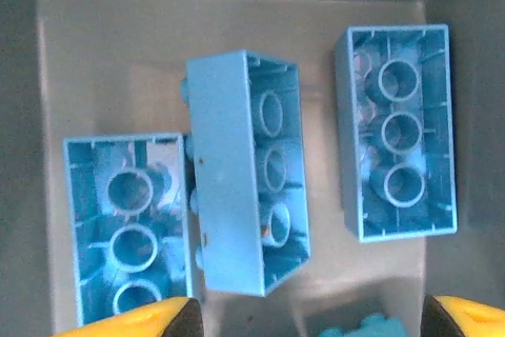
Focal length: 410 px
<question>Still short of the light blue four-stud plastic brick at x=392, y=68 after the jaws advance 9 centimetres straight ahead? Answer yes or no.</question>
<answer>no</answer>
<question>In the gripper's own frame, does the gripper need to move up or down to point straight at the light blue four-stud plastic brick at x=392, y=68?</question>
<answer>up</answer>
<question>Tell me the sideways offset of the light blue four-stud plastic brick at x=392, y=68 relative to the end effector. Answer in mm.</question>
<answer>right by 28 millimetres</answer>
